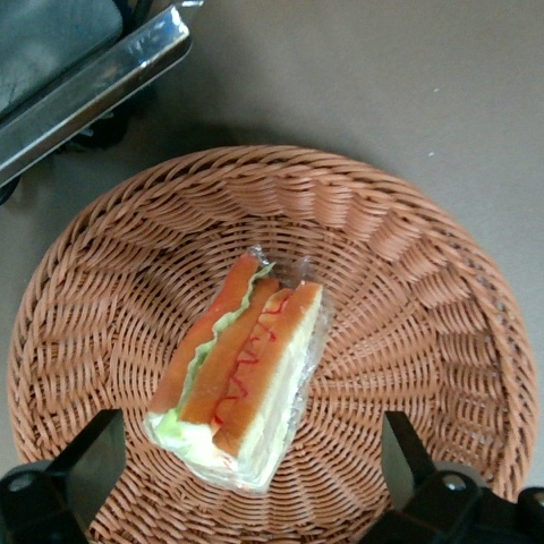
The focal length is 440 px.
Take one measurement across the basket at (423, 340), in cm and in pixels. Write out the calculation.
Actual span: about 27.9 cm
Opposite edges: (11, 344), (528, 344)
Apparent span = 528 - 11 = 517 px
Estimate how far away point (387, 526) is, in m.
0.084
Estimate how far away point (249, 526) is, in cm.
30.2
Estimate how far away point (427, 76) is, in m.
0.253
